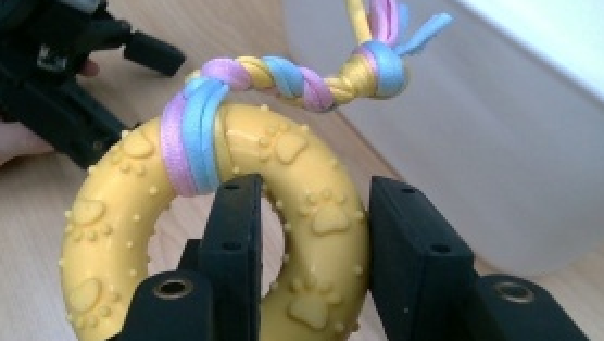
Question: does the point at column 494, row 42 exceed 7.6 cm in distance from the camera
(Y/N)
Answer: Y

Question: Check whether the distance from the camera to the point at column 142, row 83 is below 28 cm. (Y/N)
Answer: N

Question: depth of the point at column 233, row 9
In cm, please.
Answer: 39.7 cm

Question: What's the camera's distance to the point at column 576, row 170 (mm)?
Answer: 181 mm

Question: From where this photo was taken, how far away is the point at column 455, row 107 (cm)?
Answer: 21.9 cm

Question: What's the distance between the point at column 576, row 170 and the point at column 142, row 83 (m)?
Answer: 0.294 m

